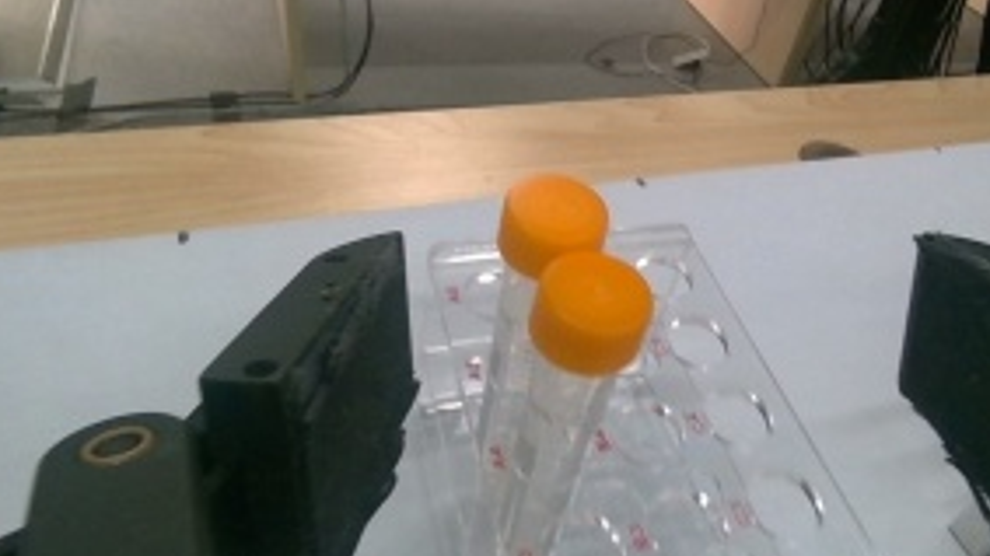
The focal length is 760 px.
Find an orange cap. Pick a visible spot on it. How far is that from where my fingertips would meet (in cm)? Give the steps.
Where the fingertips would meet: at (647, 286), depth ≈ 11.2 cm
Orange cap: at (592, 298), depth ≈ 12.9 cm
Ahead = object depth - fingertip depth = 12.9 - 11.2 = 1.7 cm
Right of the fingertips ≈ -0.8 cm
Down from the fingertips ≈ 0.2 cm
Total distance = √(ahead² + right² + down²) = √(1.7² + (-0.8)² + 0.2²) = 1.9 cm
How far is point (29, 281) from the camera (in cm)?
26.0
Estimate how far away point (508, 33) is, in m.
1.905
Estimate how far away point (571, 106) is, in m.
0.446
